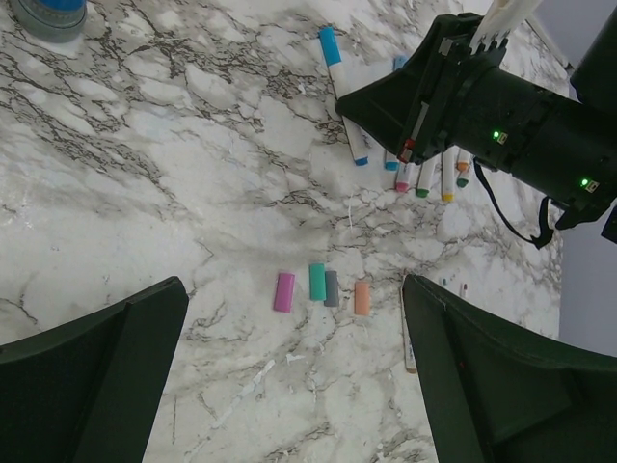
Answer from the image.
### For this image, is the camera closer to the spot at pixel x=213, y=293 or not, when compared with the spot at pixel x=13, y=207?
no

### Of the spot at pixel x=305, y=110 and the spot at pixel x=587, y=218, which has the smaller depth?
the spot at pixel x=587, y=218

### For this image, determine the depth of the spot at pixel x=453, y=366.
0.099 meters

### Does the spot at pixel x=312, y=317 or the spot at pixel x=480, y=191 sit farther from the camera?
the spot at pixel x=480, y=191

